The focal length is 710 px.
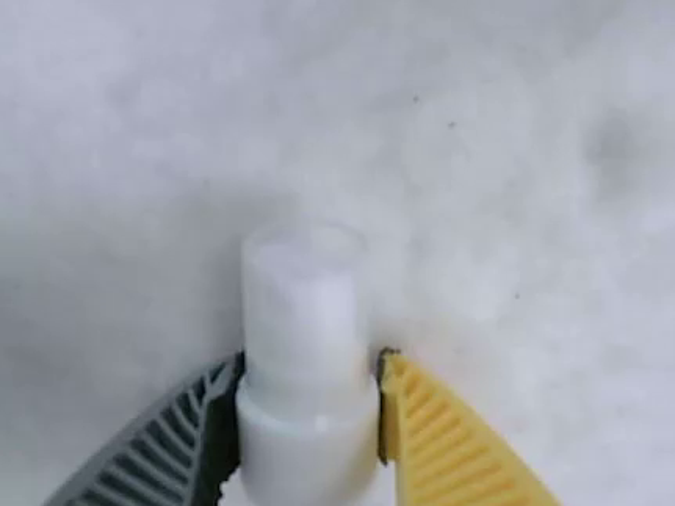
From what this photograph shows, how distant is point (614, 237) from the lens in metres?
0.118

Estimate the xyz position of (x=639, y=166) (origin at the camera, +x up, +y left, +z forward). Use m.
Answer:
(0.014, -0.048, 0.114)

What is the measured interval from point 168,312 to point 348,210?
0.119 ft

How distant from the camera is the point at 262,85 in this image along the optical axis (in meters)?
0.108

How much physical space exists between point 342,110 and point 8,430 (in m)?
0.086

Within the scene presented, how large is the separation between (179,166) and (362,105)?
0.101 feet

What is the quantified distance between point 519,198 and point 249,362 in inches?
2.00

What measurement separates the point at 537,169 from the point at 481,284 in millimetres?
21

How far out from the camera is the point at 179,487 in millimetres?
92

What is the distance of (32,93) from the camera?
0.109m

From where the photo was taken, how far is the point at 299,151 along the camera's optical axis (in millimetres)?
112

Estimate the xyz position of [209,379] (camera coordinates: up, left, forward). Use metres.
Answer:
(-0.021, 0.022, 0.118)

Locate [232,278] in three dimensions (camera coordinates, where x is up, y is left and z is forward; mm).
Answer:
(-4, 18, 120)

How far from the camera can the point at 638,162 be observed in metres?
0.113

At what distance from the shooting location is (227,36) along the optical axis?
0.106 m

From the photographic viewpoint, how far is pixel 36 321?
123 millimetres

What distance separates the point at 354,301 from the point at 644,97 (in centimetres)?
5.4

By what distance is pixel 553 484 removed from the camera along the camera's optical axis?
0.135m
